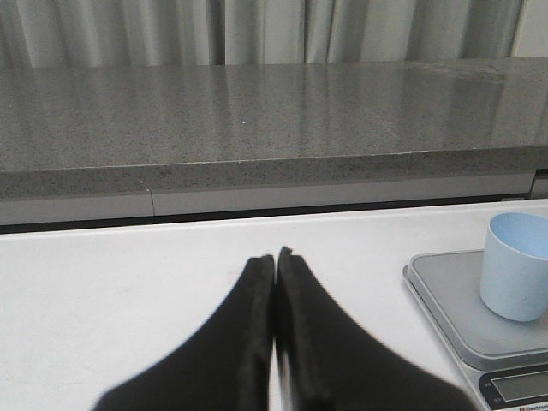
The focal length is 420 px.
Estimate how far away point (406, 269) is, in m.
0.489
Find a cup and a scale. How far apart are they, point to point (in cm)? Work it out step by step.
Cup: pixel (515, 271), depth ~ 36.7 cm
Scale: pixel (499, 353), depth ~ 36.8 cm
Difference across the image ~ 7.2 cm
Depth difference = 36.8 - 36.7 = 0.1 cm
Straight-line distance = sqrt(difference across the image**2 + depth difference**2) = sqrt(7.2**2 + 0.1**2) = 7.2 cm
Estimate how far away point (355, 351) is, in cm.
7.1
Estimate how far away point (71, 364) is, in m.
0.400
